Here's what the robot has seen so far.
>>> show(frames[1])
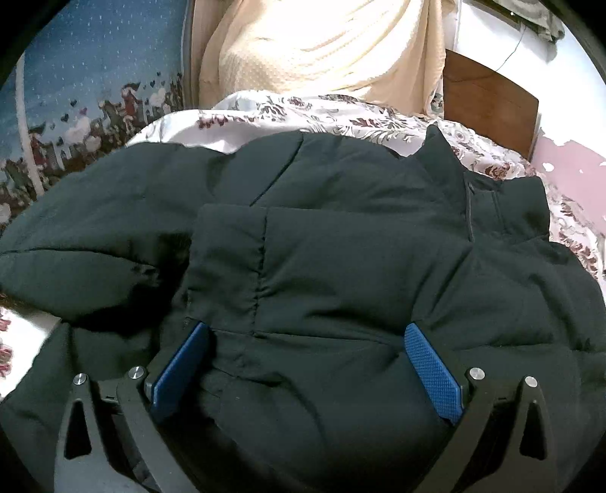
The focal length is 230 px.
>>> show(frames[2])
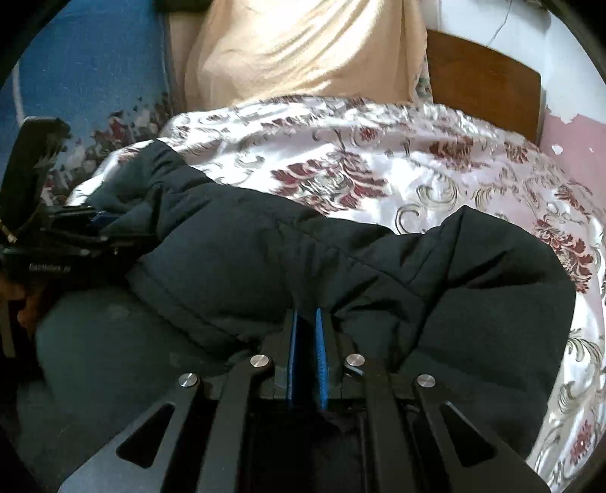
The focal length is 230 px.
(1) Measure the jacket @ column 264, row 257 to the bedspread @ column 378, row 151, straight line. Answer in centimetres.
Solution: about 33.7cm
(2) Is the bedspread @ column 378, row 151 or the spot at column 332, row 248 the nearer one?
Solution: the spot at column 332, row 248
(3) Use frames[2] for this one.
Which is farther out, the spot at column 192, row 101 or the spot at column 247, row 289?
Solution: the spot at column 192, row 101
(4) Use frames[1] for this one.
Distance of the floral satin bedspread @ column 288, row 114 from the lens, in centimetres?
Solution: about 33.0cm
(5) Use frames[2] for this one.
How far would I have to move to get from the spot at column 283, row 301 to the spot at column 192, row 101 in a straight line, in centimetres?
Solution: about 128.8cm
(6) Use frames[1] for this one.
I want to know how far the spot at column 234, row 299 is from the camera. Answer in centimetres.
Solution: about 11.2cm
